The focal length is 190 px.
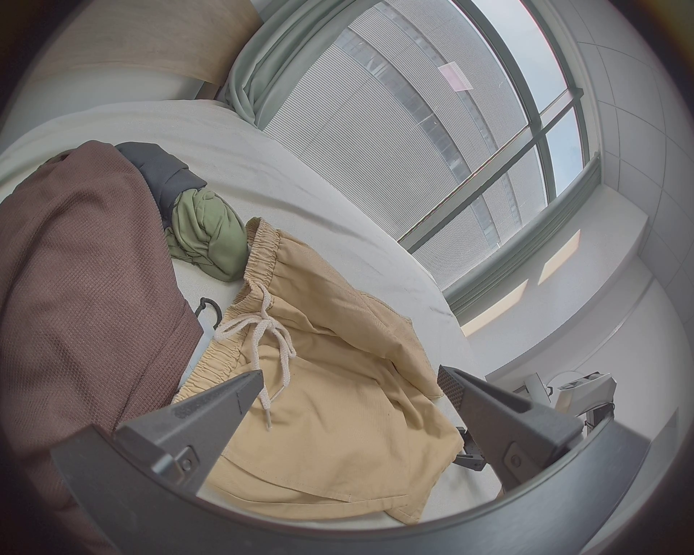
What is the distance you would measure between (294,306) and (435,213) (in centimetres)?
149.2

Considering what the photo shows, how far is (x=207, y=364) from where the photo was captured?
0.12 meters

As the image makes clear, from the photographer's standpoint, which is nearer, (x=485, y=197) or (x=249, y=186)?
(x=249, y=186)

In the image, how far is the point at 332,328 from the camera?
0.714 feet

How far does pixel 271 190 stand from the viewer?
0.42m

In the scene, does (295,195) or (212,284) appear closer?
(212,284)

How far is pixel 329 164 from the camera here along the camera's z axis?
107.1 centimetres

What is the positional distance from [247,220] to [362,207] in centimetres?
114.0

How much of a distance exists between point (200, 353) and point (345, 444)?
17.9 centimetres

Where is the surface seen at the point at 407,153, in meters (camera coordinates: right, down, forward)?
(0.403, -0.825, 1.075)

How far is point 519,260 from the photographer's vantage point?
1490mm

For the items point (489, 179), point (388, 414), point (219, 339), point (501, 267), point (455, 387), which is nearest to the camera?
point (455, 387)

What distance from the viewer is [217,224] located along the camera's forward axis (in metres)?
0.19

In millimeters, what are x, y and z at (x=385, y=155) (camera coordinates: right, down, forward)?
(250, -794, 1074)

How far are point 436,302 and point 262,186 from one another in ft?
3.27

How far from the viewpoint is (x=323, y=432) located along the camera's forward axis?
0.17 metres

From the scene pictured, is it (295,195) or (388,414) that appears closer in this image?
(388,414)

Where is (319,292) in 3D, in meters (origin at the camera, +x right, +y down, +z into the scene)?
(-0.031, 0.017, 0.211)

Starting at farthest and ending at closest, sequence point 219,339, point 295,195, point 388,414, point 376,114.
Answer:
1. point 376,114
2. point 295,195
3. point 388,414
4. point 219,339

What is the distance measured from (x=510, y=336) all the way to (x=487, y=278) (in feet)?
2.08

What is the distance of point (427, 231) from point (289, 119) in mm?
1216

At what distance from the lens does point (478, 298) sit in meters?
1.85

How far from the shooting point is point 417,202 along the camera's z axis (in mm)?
1327
